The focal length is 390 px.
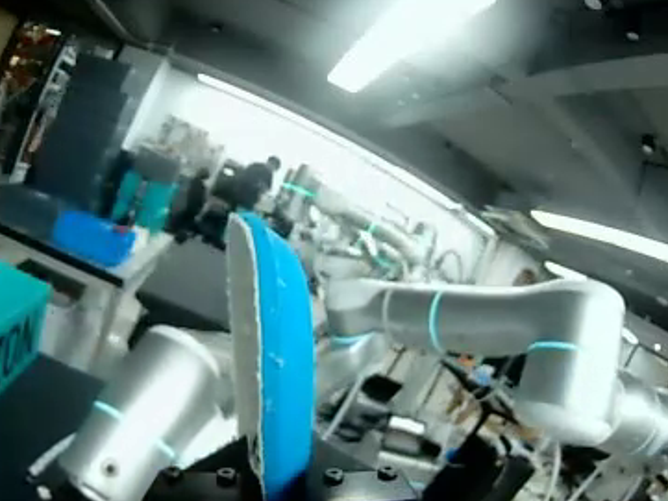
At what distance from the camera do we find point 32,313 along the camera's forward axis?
52.2 cm

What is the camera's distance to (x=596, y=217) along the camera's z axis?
393.0 centimetres

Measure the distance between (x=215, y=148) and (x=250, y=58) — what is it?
1240mm

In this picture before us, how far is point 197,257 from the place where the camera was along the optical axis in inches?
82.23

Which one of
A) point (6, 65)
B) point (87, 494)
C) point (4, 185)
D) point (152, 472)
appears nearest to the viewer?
point (87, 494)

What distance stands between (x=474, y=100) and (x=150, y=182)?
8.694 ft

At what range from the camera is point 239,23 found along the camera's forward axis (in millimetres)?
3761

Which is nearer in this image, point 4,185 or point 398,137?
point 4,185

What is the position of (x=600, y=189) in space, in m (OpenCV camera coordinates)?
(2.779, -0.705, 3.342)

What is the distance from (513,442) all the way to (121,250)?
7.304 feet

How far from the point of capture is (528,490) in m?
2.76

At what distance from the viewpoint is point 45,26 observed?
292.3 cm

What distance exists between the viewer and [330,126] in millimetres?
4635

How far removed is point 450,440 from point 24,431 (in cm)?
209.4

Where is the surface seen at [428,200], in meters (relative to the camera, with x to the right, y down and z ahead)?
(1.250, -0.669, 5.048)

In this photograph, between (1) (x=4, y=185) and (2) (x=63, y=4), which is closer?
(1) (x=4, y=185)

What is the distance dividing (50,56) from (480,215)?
17.712 ft

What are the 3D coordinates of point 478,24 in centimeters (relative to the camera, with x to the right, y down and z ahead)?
(102.2, -154.3, 221.7)

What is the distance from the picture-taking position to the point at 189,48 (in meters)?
4.18

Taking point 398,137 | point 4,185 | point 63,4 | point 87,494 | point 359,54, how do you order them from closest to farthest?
point 87,494, point 4,185, point 359,54, point 63,4, point 398,137

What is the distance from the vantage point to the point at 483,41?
7.719 feet

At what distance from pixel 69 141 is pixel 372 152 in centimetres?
382.7

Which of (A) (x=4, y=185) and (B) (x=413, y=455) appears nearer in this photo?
(A) (x=4, y=185)
